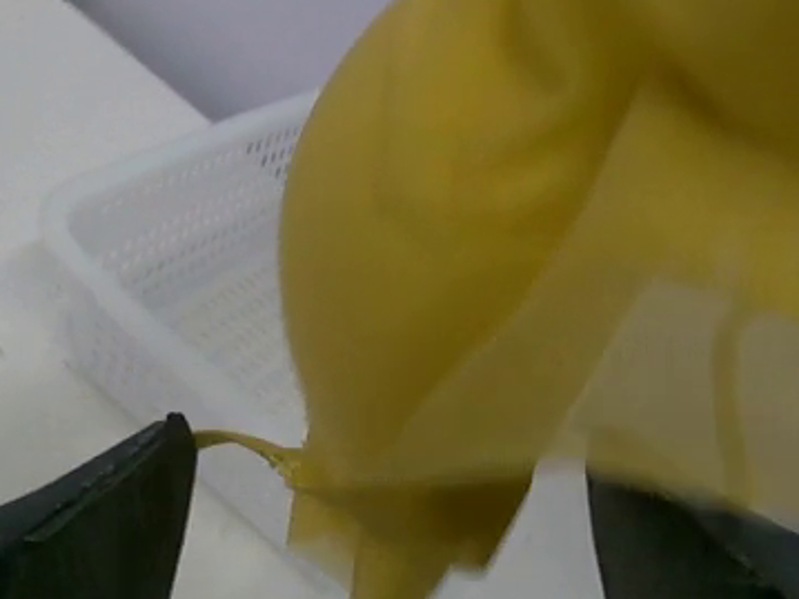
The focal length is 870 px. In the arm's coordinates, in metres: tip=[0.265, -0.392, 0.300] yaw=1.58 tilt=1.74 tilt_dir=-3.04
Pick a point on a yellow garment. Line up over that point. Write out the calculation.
Yellow garment: at (719, 181)
Spot straight below the gripper: below the image
Offset right in the image ≈ 0.004 m
Offset up in the image ≈ -0.021 m, ignoring height (the point only appears above the landing spot because of the viewpoint)
Image right, in the arm's axes = (cos(yaw), sin(yaw)) = (cos(1.58), sin(1.58)) = (-0.009, 1.000)
Image up, in the arm's axes = (-sin(yaw), cos(yaw)) = (-1.000, -0.009)
Move = offset right × image right + offset up × image up = 0.004 × (-0.009, 1.000) + (-0.021) × (-1.000, -0.009) = (0.021, 0.004) m
New position = tip + move = (0.265, -0.392) + (0.021, 0.004) = (0.286, -0.388) m
Distance to move = √(0.021² + 0.004²) = 0.021 m
Already lined up (within 0.02 m)? 0.021 ≥ 0.02, so no
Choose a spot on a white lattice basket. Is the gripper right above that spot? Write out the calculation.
White lattice basket: at (161, 237)
Spot straight below the gripper: below the image
Offset right in the image ≈ -0.048 m
Offset up in the image ≈ 0.311 m
Image right, in the arm's axes = (cos(yaw), sin(yaw)) = (cos(1.58), sin(1.58)) = (-0.009, 1.000)
Image up, in the arm's axes = (-sin(yaw), cos(yaw)) = (-1.000, -0.009)
Move = offset right × image right + offset up × image up = -0.048 × (-0.009, 1.000) + 0.311 × (-1.000, -0.009) = (-0.311, -0.051) m
New position = tip + move = (0.265, -0.392) + (-0.311, -0.051) = (-0.046, -0.443) m
Distance to move = √((-0.311)² + (-0.051)²) = 0.315 m
Lined up (within 0.02 m)? 0.315 ≥ 0.02, so no
